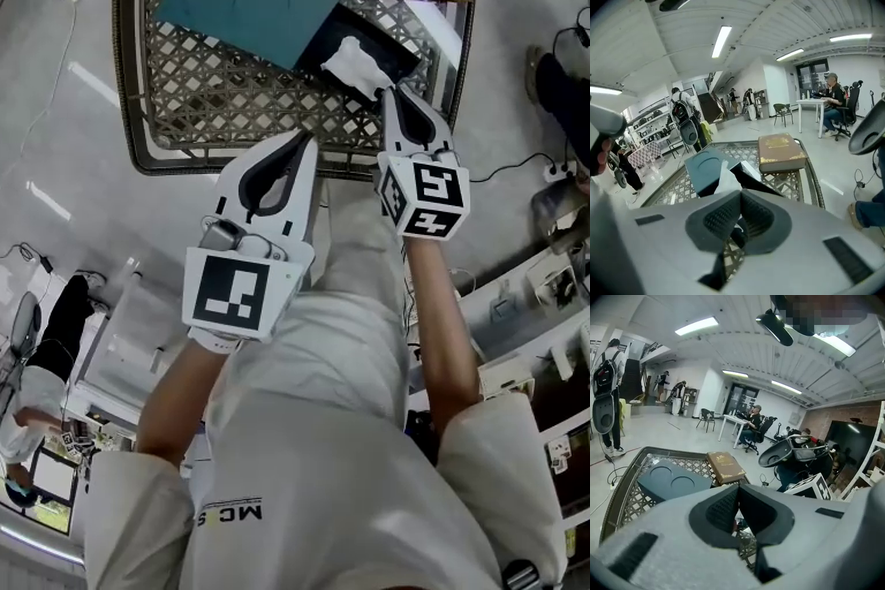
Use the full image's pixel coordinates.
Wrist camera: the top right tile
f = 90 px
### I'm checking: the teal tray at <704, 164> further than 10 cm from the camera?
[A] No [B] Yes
B

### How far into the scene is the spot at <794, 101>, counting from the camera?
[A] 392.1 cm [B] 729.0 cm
A

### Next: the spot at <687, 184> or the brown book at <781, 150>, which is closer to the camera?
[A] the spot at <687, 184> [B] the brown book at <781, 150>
B

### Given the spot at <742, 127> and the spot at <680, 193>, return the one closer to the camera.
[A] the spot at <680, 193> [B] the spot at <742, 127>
A

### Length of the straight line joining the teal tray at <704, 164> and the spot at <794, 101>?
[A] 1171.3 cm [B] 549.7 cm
B

